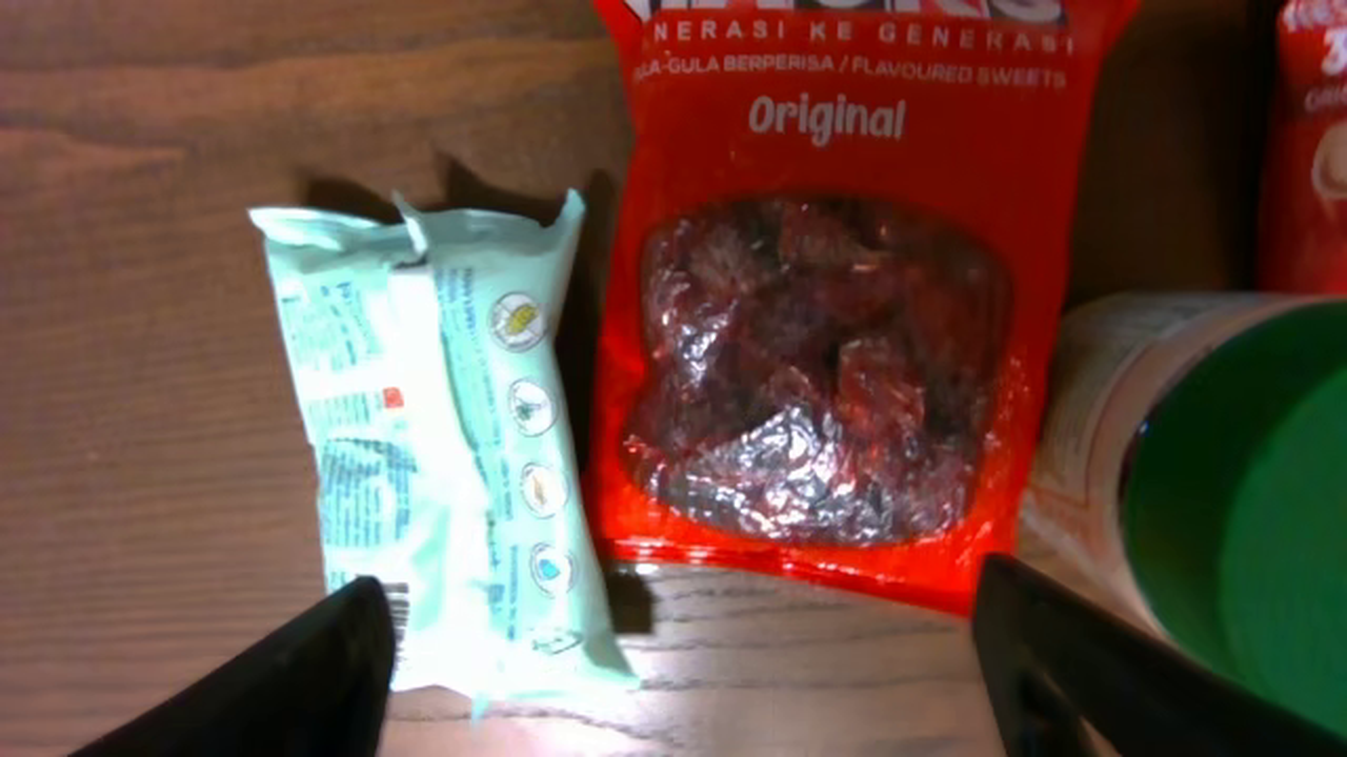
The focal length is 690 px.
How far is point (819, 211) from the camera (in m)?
0.134
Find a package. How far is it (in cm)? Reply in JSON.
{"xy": [417, 301], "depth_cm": 15.1}
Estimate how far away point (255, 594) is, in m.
0.195
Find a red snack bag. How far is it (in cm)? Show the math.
Position in the image: (838, 255)
Edge pixels: (608, 298), (1060, 306)
Size in pixels = √((1060 − 608)² + (306 − 298)²) = 452 px
True size ≈ 9.4 cm
Depth = focal length × true size / size in pixels = 690 × 9.4 / 452 = 14.3 cm
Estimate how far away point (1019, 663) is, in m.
0.083
